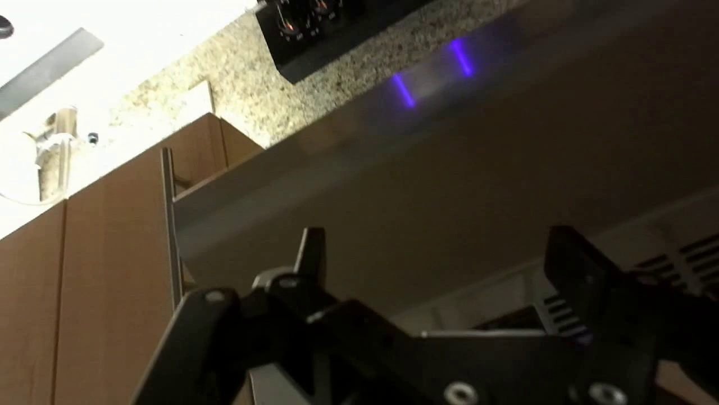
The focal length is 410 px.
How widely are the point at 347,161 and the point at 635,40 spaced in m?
0.170

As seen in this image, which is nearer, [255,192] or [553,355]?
[553,355]

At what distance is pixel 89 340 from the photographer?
1.563 ft

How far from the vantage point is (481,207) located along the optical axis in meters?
0.273

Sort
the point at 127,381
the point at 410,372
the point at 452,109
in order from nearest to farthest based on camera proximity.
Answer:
the point at 410,372, the point at 452,109, the point at 127,381

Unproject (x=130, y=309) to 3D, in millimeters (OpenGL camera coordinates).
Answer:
(-259, -119, -462)

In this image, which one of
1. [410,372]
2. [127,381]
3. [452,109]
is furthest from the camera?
[127,381]

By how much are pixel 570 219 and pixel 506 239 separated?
0.144 ft

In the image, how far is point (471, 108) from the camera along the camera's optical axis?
236mm

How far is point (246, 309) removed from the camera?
0.111 m

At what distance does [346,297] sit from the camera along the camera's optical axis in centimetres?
31.3

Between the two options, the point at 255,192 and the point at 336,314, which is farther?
the point at 255,192

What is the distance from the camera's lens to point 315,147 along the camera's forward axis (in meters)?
0.259

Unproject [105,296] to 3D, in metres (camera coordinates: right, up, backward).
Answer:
(-0.303, -0.110, -0.488)

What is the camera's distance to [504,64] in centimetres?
22.6

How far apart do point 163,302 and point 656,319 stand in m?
0.454

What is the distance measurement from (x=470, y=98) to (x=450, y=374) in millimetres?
189

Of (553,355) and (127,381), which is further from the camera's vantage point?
(127,381)

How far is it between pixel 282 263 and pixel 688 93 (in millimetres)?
269

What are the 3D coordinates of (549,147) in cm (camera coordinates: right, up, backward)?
(11.4, 3.4, -25.2)

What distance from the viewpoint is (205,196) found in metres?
0.279

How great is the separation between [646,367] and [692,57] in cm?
22.4

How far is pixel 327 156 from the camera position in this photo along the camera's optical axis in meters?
0.256
